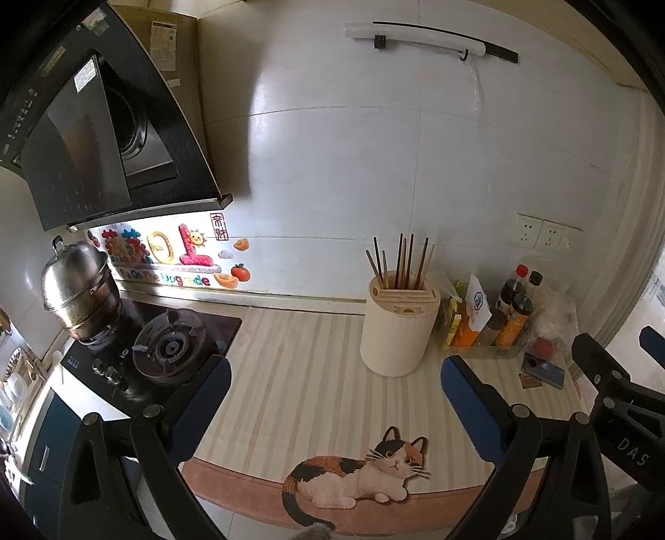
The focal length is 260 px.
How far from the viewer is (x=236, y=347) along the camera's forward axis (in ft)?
1.907

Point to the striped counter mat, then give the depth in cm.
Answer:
(299,374), 53.3 cm

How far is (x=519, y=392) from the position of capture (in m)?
0.458

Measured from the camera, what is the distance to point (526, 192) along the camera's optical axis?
1.469 feet

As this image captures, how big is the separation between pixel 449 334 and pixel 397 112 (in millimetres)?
490

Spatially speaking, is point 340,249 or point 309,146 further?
point 340,249

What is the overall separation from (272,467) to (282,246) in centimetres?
48.3

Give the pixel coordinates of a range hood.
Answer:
(96,137)

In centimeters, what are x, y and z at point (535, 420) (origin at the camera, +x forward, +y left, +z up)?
(6.0, -6.8, -4.8)

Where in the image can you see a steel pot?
(79, 287)

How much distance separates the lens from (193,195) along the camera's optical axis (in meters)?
0.430

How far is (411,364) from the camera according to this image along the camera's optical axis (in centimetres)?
50.0

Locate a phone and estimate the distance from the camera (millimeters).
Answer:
(545, 370), 483 millimeters

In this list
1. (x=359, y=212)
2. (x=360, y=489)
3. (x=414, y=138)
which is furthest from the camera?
(x=359, y=212)

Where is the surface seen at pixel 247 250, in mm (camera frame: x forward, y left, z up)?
(608, 237, 83)

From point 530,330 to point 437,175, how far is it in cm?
43.4

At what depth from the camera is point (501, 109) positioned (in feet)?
1.167

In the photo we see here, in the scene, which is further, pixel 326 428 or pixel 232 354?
pixel 232 354

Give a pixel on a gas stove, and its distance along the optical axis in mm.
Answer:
(166, 349), 527 mm

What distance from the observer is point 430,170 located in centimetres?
46.0

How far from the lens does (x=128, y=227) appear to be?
58.0cm

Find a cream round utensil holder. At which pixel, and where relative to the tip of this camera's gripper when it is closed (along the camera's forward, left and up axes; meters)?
(397,332), offset (0.313, -0.101, -0.054)

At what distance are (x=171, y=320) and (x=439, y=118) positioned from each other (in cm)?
82.0
